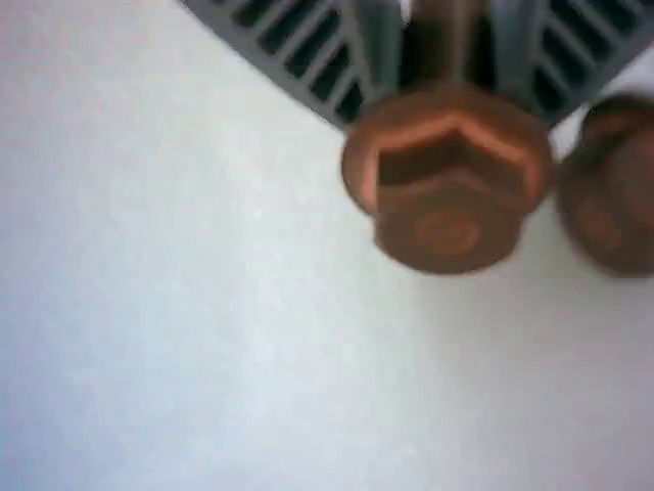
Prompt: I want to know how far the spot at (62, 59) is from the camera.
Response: 0.138 m

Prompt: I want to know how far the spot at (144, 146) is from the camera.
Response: 0.150 m

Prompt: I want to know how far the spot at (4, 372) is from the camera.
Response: 0.193 m

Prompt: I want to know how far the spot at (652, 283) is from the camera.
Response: 0.171 m

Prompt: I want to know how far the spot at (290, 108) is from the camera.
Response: 0.144 m

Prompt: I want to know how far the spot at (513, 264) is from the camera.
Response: 0.167 m

